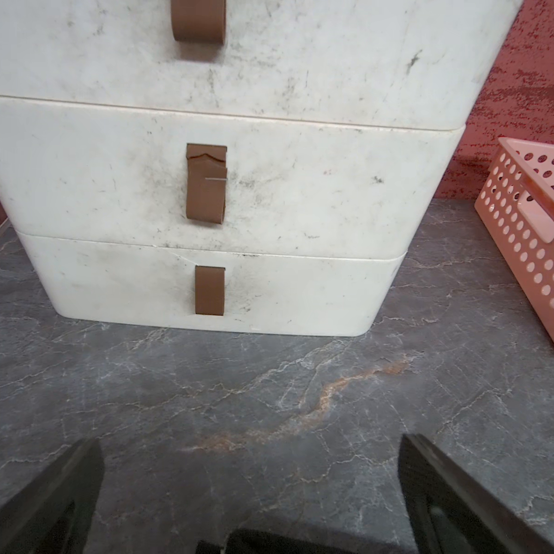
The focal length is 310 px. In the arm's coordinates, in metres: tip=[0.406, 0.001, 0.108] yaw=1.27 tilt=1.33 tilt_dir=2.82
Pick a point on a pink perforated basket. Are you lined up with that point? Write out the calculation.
Pink perforated basket: at (541, 201)
Going straight down, the gripper lands at: (237, 534)
Gap right in the image ≈ 0.270 m
Gap up in the image ≈ 0.214 m
Image right, in the arm's axes = (cos(yaw), sin(yaw)) = (cos(1.27), sin(1.27)) = (0.296, 0.955)
Image up, in the arm's axes = (-sin(yaw), cos(yaw)) = (-0.955, 0.296)
Move = gap right · image right + gap up · image up = 0.270 · (0.296, 0.955) + 0.214 · (-0.955, 0.296) = (-0.124, 0.321) m
Target = tip + move = (0.406, 0.001) + (-0.124, 0.321) = (0.282, 0.322) m
Distance to move = √((-0.124)² + 0.321²) = 0.344 m
Lined up (within 0.02 m)? 0.344 ≥ 0.02, so no
